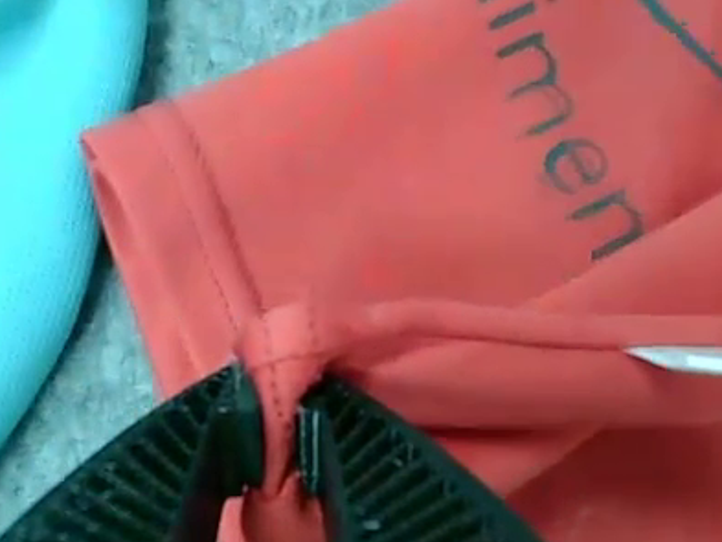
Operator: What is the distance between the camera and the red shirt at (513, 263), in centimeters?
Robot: 16.6 cm
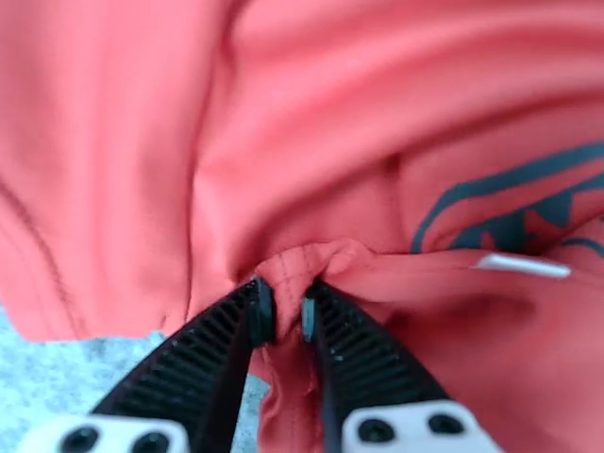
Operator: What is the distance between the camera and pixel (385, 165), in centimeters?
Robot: 10.8 cm
